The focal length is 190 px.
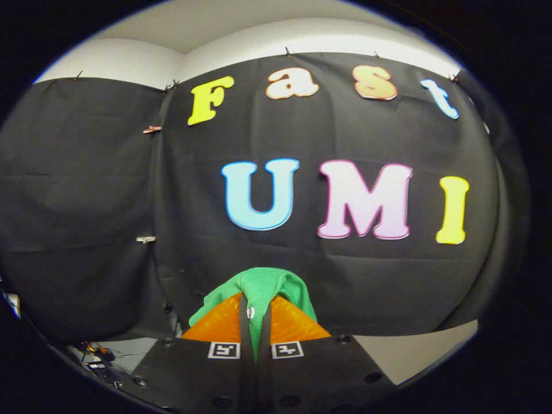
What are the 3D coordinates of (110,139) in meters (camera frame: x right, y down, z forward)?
(-0.855, -0.433, 0.633)

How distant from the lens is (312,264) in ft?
2.277

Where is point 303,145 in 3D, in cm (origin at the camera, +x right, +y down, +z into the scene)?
(11.2, -27.5, 69.2)

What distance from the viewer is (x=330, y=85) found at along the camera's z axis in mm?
638

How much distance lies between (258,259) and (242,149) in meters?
0.541

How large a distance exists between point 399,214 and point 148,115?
1.438m

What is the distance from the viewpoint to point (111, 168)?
671 mm

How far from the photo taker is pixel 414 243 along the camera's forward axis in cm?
56.5

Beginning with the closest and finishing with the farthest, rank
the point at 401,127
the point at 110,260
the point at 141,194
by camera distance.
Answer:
the point at 401,127 → the point at 110,260 → the point at 141,194

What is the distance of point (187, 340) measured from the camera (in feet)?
0.192

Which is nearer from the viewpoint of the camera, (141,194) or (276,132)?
(276,132)

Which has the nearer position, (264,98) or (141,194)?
(264,98)

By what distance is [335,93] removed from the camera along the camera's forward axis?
0.637 m

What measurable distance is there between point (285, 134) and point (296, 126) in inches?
2.37

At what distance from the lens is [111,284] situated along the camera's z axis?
2.072 ft

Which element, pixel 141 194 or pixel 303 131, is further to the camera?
pixel 141 194

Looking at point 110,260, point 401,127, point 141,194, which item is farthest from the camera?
point 141,194

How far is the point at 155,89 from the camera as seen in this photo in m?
0.839

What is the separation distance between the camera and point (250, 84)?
743 millimetres

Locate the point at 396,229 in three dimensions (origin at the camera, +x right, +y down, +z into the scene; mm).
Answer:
(453, 89, 594)

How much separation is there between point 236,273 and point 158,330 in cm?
84.3

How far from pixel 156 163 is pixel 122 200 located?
1.045ft

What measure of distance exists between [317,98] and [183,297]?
55.06 inches
